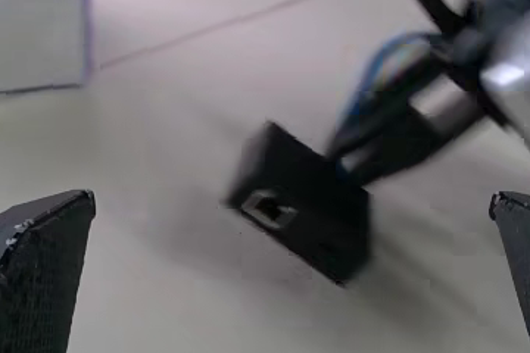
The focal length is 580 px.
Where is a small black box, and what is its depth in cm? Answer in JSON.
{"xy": [292, 191], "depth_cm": 22.0}
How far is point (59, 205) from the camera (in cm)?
8.7
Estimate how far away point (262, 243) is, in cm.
23.6
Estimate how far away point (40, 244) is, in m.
0.08
